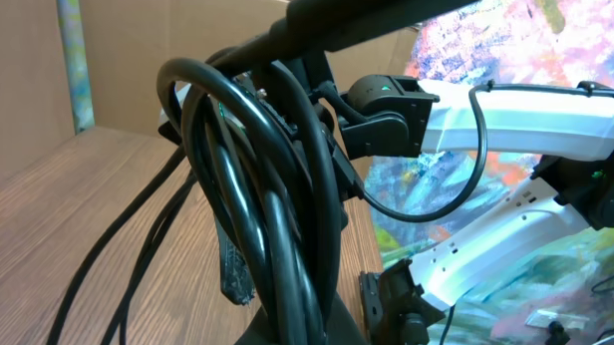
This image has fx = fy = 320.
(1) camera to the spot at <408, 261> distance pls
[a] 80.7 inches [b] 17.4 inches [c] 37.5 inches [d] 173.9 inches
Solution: [b]
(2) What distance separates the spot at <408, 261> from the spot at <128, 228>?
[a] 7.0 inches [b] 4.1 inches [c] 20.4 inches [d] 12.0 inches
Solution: [c]
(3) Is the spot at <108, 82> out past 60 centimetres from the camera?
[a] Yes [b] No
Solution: [a]
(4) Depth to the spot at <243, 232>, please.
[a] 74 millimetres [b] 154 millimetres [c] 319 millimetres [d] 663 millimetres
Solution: [a]
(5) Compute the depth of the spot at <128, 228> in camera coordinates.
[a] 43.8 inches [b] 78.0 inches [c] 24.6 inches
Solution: [c]
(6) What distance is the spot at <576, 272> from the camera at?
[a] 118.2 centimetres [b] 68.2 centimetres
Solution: [a]
